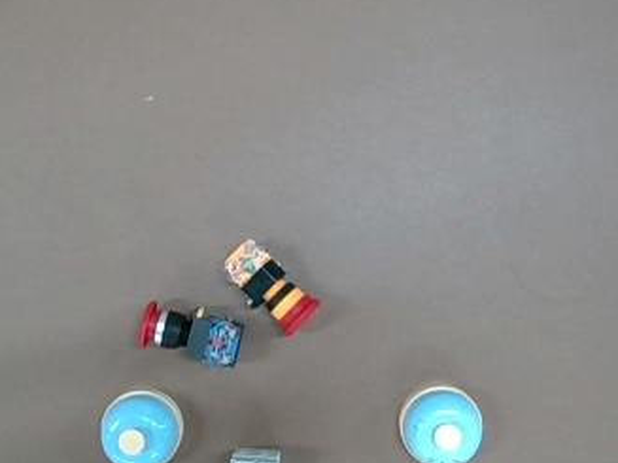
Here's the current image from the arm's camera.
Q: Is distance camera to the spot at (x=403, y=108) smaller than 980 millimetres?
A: Yes.
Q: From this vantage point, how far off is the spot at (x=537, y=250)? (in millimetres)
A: Roughly 582 millimetres.
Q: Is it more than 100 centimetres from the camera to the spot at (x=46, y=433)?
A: No.
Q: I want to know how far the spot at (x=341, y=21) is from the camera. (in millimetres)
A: Roughly 588 millimetres.
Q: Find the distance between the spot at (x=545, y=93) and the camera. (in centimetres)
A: Roughly 58.3 centimetres.
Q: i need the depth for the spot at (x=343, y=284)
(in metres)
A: Roughly 0.586 metres.
